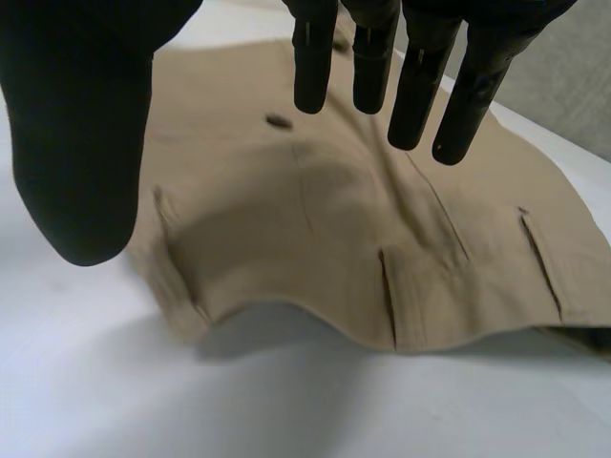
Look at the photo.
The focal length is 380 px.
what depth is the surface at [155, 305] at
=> Approximately 0.161 m.
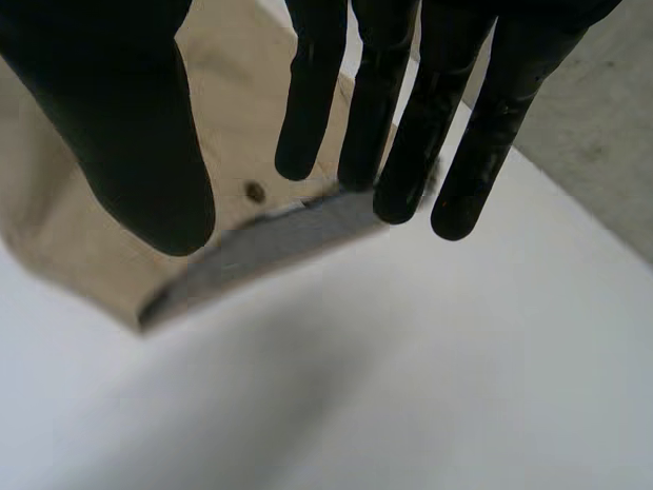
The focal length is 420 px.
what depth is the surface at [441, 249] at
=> Approximately 0.416 m.
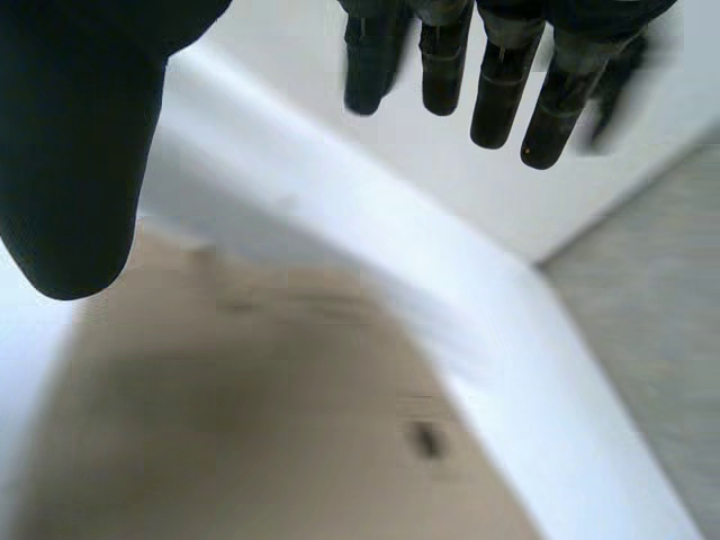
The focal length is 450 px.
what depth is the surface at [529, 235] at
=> Approximately 0.795 m.
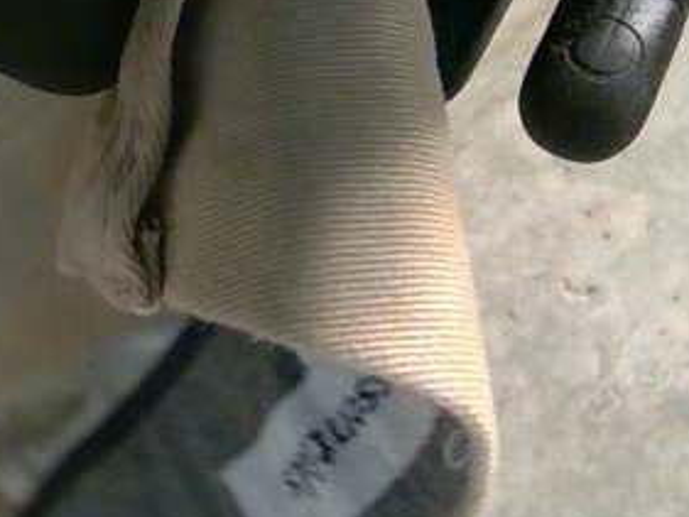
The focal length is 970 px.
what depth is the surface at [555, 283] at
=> Approximately 0.755 m.
